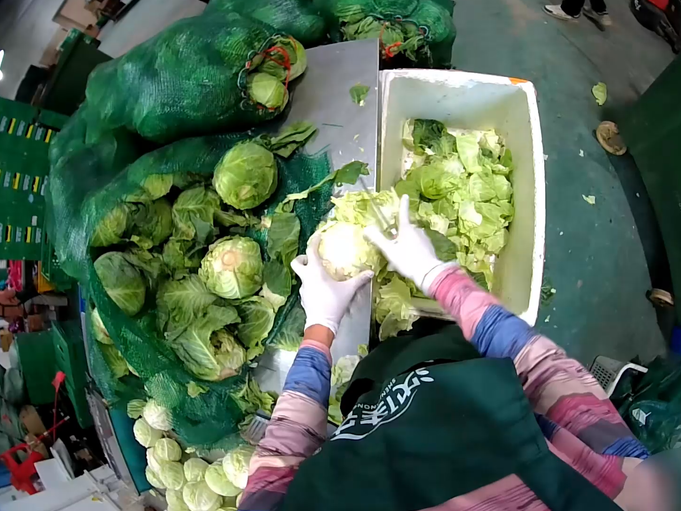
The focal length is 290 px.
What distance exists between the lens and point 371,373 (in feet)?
1.422

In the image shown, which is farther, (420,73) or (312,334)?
(420,73)

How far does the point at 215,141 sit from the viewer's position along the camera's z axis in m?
0.583

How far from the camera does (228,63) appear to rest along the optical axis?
482mm

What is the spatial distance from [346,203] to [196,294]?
38.4 cm

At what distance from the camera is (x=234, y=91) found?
1.652 feet

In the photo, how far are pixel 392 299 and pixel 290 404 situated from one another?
36.3 centimetres

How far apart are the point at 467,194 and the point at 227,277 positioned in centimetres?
69.9

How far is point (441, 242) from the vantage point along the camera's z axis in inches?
29.46

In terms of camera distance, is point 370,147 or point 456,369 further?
point 370,147

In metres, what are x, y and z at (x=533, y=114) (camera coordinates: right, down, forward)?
(0.495, -0.373, 0.562)

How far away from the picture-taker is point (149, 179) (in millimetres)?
500

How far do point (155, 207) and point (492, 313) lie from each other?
69.3 centimetres

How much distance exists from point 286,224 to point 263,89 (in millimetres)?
310

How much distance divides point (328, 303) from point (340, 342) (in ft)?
0.659

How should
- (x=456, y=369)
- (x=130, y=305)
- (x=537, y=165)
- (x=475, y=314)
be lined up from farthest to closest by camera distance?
(x=537, y=165) > (x=130, y=305) > (x=475, y=314) > (x=456, y=369)

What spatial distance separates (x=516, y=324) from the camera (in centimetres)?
31.9

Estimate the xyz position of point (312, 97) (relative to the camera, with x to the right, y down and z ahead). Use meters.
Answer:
(-0.076, -0.401, 0.654)

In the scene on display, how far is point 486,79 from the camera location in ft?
2.018

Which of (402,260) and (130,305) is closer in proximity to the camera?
(402,260)

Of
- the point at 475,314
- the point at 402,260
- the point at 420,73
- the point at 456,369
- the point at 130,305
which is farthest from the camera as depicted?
the point at 420,73

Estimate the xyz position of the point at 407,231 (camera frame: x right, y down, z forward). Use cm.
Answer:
(10.3, -3.7, 44.0)

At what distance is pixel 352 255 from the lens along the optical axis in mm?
476
